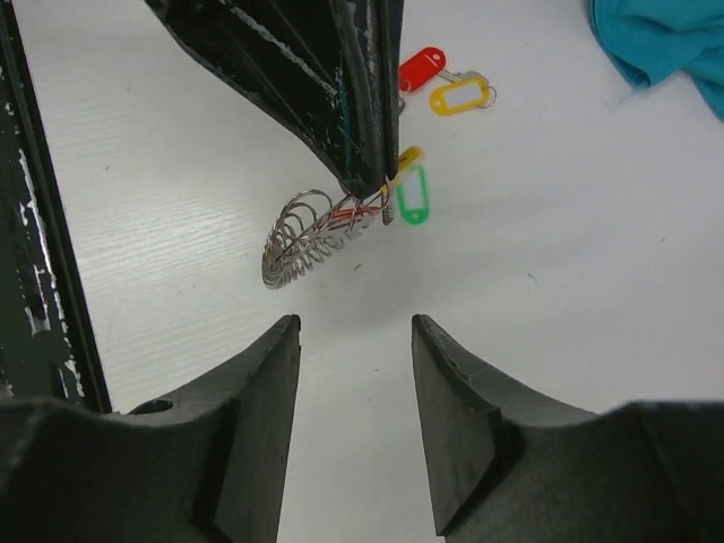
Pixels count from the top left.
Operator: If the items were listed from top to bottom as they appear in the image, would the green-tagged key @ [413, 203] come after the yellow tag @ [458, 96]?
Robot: yes
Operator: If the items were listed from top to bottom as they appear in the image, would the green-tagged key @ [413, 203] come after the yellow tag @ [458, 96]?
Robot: yes
